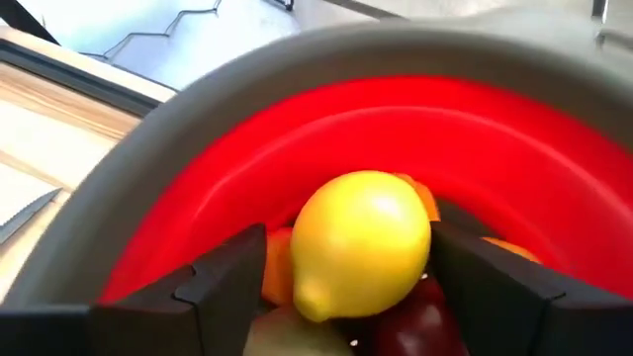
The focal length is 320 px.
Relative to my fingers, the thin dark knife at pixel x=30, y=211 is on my left.
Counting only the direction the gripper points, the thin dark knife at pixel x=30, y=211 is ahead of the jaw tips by 6.3 in.
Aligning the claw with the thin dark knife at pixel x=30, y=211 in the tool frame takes 10.8 in to the left and 2.9 in down.
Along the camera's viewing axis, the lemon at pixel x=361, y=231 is 4.1 in out.
